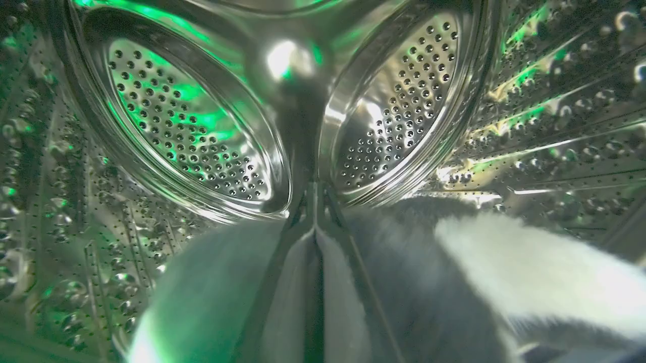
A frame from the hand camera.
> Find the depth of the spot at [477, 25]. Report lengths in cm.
32.8 cm.
